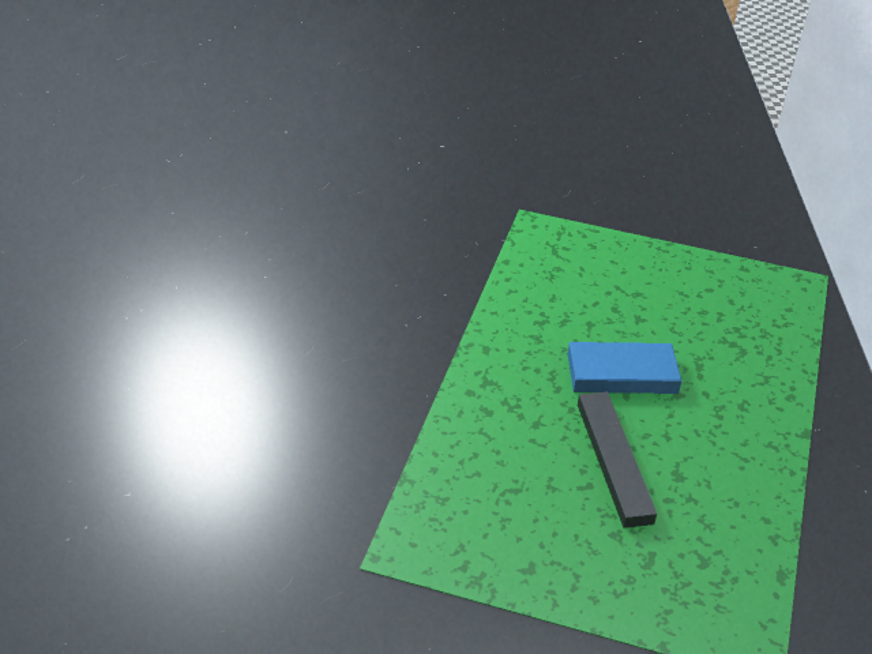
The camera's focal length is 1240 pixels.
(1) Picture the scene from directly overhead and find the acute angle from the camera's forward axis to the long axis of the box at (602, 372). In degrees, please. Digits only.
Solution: 86
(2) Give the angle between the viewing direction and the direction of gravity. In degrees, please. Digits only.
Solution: 49
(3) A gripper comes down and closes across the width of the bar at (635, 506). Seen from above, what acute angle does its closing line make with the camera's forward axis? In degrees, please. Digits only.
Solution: 80
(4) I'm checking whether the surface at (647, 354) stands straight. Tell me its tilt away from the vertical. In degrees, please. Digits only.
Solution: 90
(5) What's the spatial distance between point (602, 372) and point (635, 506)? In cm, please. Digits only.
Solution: 11
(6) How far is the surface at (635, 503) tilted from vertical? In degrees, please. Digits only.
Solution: 90
